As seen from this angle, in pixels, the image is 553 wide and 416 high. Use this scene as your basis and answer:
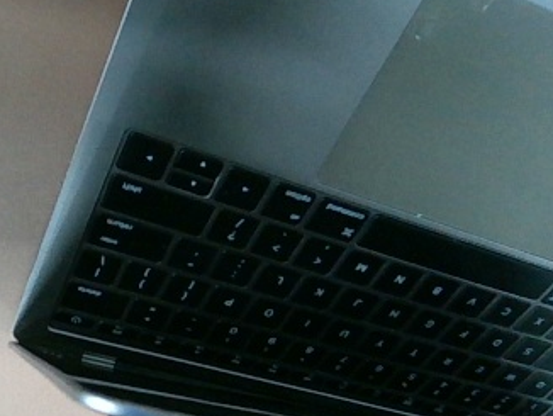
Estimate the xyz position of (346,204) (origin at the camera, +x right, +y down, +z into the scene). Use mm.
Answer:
(26, -1, 254)

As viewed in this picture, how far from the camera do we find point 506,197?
0.266 metres

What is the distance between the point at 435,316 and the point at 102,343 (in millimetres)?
146

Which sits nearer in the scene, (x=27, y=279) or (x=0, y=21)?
(x=0, y=21)

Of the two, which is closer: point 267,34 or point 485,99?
point 267,34

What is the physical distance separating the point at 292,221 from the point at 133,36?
9.4 centimetres

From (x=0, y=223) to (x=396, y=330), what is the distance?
0.577 ft

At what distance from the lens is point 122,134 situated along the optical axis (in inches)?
8.71

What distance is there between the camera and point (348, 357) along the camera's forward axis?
30.9 cm

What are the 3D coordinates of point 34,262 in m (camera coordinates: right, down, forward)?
(-0.096, 0.022, 0.251)

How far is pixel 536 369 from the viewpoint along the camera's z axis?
0.337 metres

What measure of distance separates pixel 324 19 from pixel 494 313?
0.537ft

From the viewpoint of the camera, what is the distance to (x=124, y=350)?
0.284 meters

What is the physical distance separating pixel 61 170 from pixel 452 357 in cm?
20.0

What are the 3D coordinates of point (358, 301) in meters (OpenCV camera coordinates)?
(0.034, 0.040, 0.288)

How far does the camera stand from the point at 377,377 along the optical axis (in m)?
0.321

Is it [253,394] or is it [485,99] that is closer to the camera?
[485,99]

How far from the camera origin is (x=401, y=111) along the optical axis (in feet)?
0.769

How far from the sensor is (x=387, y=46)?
0.718 ft

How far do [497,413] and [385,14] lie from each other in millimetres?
231

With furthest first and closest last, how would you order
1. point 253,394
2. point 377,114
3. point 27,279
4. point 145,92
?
point 253,394, point 27,279, point 377,114, point 145,92

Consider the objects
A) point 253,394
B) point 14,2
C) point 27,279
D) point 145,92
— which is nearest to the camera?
point 14,2

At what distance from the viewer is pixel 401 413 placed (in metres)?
0.342
